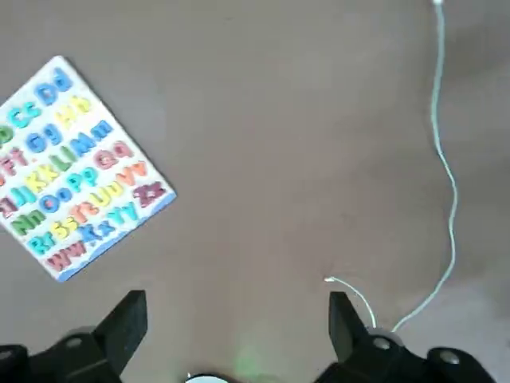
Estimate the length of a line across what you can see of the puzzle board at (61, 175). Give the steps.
Physical size ≈ 30.1 cm
Opposite edges: (3, 104), (116, 242)
Size in the image = sqrt((116 - 3)^2 + (242 - 104)^2) = 178 px
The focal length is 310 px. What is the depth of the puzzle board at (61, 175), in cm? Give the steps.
Distance from the camera = focal length * physical size / size in the image = 310 * 30.1 / 178 = 52.4 cm
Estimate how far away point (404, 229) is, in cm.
59.0
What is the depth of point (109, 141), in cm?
53.7
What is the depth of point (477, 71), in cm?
51.9
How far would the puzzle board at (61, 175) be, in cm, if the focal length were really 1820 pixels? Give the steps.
Distance from the camera = focal length * physical size / size in the image = 1820 * 30.1 / 178 = 307.8 cm
